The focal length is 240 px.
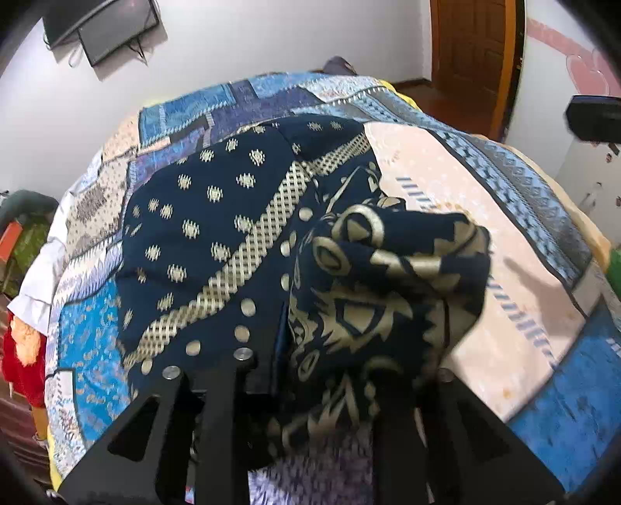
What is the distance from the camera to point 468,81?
117.4 cm

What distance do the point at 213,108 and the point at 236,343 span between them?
1.787 feet

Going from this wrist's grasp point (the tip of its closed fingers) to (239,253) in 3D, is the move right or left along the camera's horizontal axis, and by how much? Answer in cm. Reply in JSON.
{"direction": "left", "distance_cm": 4.1}

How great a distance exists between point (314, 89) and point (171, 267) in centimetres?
42.8

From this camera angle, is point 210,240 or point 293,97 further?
point 293,97

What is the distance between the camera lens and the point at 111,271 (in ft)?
0.810

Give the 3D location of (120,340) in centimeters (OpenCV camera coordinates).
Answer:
(-12.1, 5.7, 10.7)

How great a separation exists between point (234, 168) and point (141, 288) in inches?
3.86

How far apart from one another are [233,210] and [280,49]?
57.33 inches

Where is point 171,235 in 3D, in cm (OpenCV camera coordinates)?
(-8.7, -0.9, 13.0)

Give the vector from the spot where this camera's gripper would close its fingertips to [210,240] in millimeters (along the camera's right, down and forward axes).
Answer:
(-59, -40, 1)

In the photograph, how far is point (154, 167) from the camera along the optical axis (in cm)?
40.4

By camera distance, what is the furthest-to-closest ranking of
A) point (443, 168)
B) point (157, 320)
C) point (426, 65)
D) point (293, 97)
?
point (426, 65)
point (293, 97)
point (443, 168)
point (157, 320)

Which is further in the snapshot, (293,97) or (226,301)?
(293,97)

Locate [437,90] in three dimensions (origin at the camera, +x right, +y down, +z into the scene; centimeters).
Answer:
(111.3, -140.3, 153.4)

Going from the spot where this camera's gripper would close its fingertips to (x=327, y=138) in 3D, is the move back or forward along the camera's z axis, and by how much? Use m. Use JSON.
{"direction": "forward", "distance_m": 0.033}

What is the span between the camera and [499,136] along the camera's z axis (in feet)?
2.750

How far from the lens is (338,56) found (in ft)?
3.711

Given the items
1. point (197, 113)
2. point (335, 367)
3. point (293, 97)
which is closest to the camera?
point (335, 367)

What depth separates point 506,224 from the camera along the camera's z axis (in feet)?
0.523

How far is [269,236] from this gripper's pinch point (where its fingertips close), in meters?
0.049

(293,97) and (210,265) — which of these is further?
(293,97)

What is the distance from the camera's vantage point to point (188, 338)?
0.342 feet

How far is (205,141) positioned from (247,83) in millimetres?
295

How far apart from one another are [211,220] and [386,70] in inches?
78.61

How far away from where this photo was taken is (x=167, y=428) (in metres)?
0.041

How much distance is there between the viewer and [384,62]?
1347mm
